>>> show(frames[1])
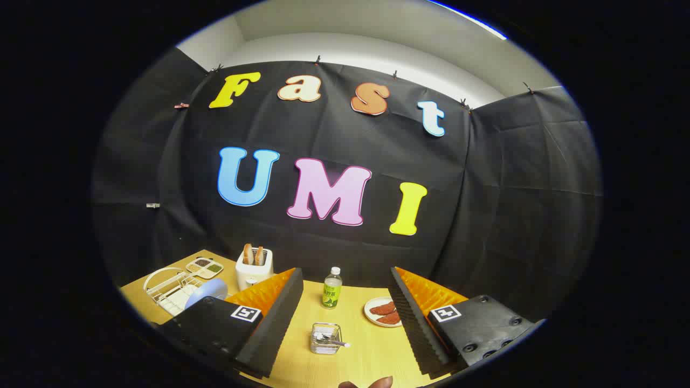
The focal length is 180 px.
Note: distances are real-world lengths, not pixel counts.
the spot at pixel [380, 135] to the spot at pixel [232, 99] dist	84.7 centimetres.
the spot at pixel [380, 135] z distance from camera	76.2 centimetres.
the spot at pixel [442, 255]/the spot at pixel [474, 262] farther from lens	The spot at pixel [442, 255].
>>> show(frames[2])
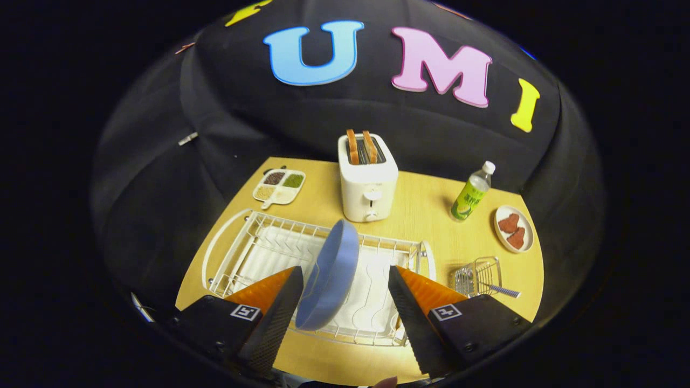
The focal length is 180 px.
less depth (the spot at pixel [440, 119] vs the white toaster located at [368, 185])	The white toaster located at [368, 185].
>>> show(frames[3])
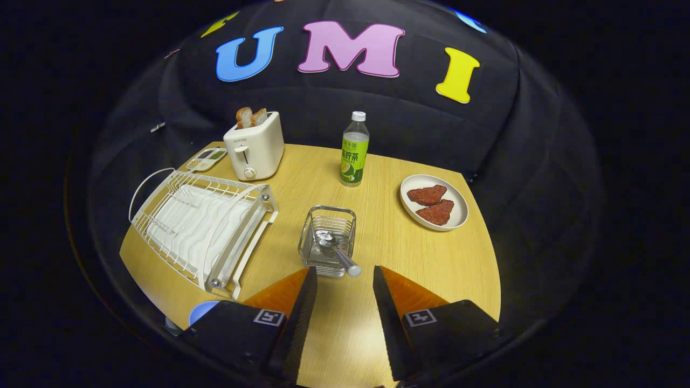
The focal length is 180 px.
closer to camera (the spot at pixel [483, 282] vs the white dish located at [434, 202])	The spot at pixel [483, 282].
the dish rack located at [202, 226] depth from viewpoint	29.1 centimetres.
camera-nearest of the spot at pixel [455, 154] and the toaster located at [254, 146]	The toaster located at [254, 146].
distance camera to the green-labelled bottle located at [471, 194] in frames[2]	35.8 centimetres.
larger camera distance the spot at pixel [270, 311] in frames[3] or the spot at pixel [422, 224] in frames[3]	The spot at pixel [422, 224] in frames[3].
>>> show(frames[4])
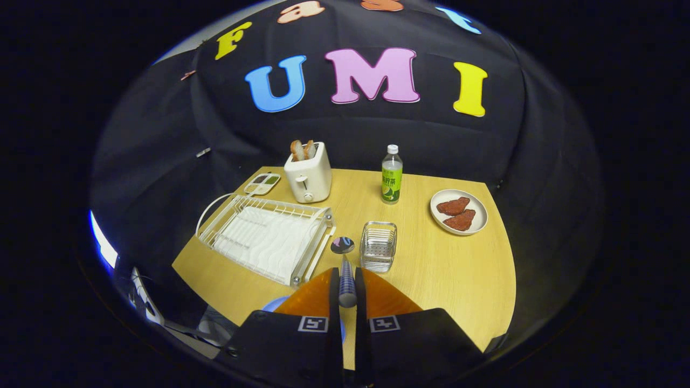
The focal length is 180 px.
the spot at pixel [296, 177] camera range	51.7 centimetres.
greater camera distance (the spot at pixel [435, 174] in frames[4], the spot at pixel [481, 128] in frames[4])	The spot at pixel [435, 174] in frames[4].
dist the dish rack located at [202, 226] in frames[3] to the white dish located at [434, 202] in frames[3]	56.6 centimetres.
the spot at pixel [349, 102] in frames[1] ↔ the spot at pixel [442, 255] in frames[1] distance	107.8 centimetres.
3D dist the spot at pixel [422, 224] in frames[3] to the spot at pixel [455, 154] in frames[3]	48.8 centimetres.
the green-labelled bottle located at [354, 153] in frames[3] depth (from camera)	37.7 centimetres.
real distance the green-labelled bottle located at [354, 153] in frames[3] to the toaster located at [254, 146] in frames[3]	23.9 centimetres.
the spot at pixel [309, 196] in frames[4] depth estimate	56.5 centimetres.
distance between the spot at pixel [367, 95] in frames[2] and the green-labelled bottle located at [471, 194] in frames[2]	43.2 centimetres.
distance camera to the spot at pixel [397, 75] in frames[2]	36.8 centimetres.
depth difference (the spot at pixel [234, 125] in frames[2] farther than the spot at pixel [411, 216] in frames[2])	10.8 centimetres.
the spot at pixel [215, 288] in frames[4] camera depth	33.8 centimetres.
